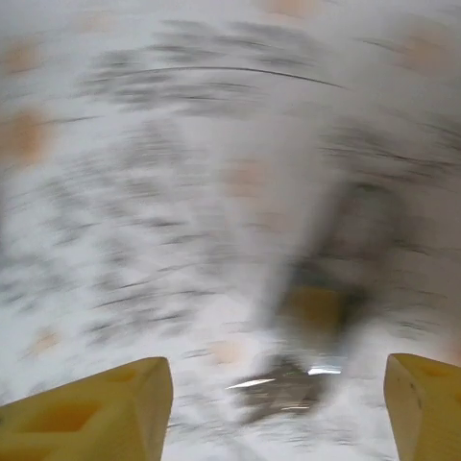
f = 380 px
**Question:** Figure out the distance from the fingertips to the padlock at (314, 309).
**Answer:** about 4.0 cm

